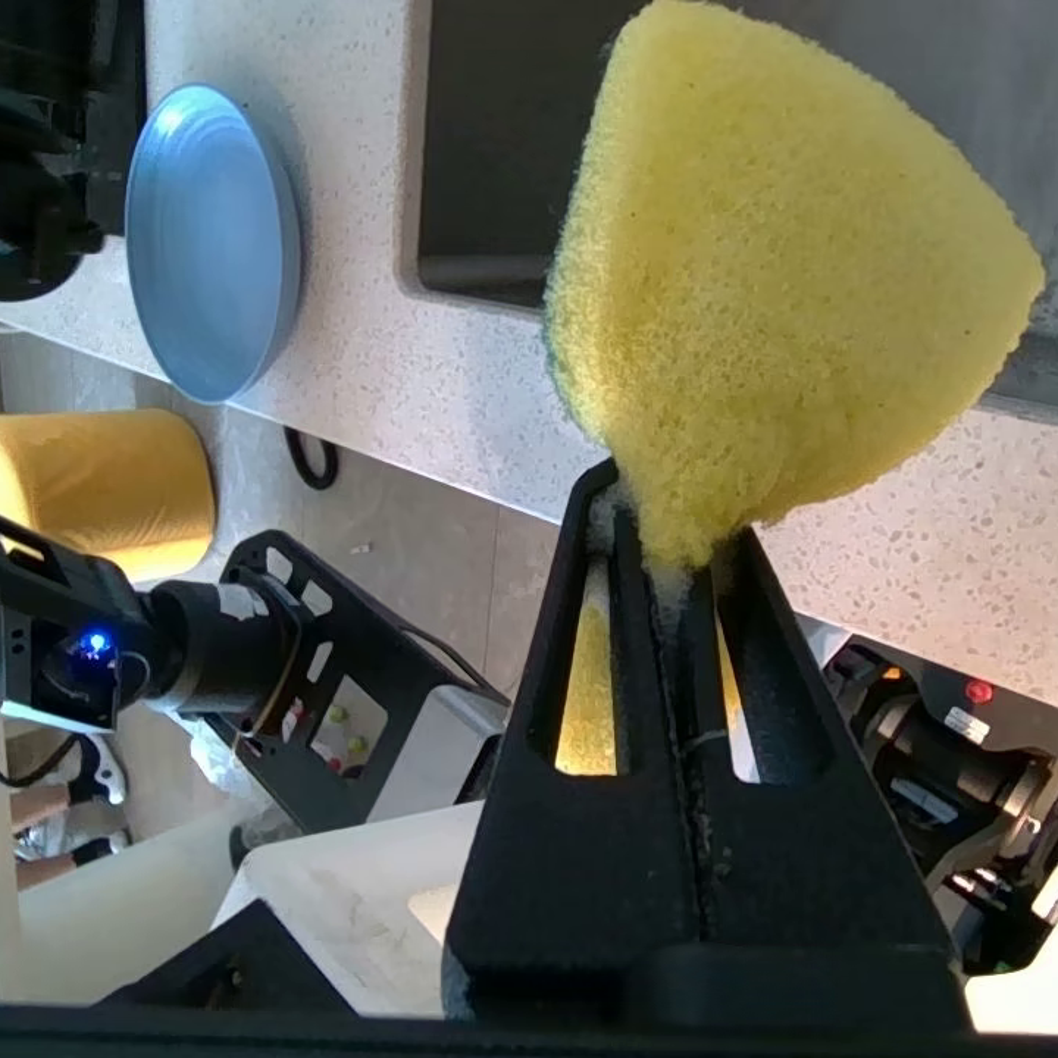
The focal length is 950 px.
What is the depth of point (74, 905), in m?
1.741
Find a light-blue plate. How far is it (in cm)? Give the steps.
Pixel: (215, 259)
Endpoints: (197, 84), (227, 398)
Size in pixels = √((227 - 197)² + (398 - 84)²) = 315 px
Real size ≈ 19.4 cm
Distance = focal length · real size / size in pixels = 950 · 19.4 / 315 = 58.5 cm
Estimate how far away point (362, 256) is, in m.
0.545
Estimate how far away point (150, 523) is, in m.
2.312
